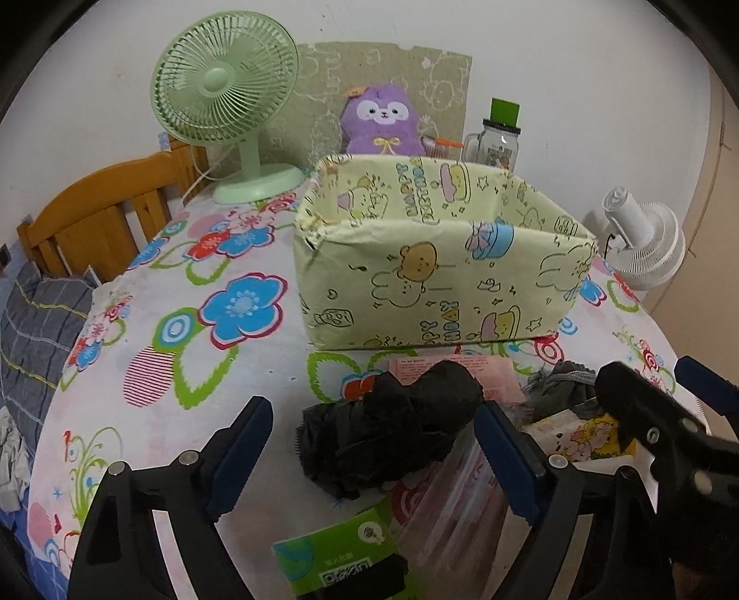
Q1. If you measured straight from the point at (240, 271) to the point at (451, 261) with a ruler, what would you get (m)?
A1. 0.215 m.

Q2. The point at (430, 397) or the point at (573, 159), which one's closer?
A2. The point at (430, 397).

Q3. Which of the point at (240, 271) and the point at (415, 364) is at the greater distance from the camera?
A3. The point at (240, 271).

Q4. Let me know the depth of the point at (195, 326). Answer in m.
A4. 0.211 m.

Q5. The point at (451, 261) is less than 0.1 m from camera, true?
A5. No.

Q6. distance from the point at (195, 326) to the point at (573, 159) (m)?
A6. 0.855 m.

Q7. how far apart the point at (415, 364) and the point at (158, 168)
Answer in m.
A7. 0.672 m.

